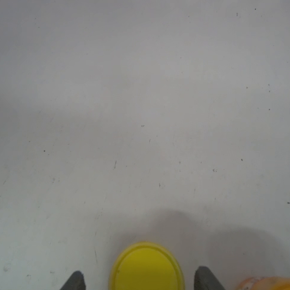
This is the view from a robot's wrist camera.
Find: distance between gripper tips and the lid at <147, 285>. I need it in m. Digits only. 0.005
